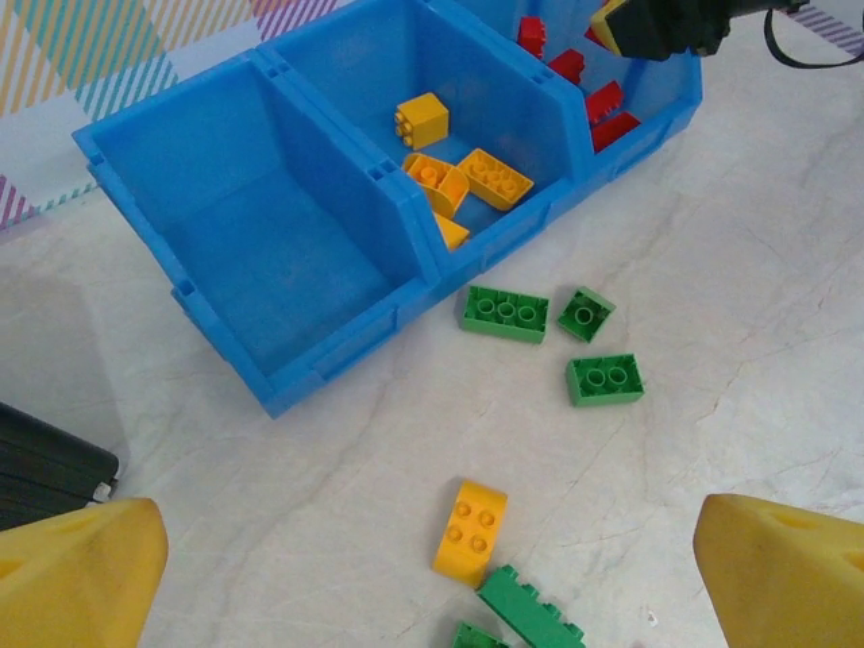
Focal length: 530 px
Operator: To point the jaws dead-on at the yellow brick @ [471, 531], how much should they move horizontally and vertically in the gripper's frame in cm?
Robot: right by 3.0 centimeters; down by 19.3 centimeters
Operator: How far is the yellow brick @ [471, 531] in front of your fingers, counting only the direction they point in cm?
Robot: 17.8 centimeters
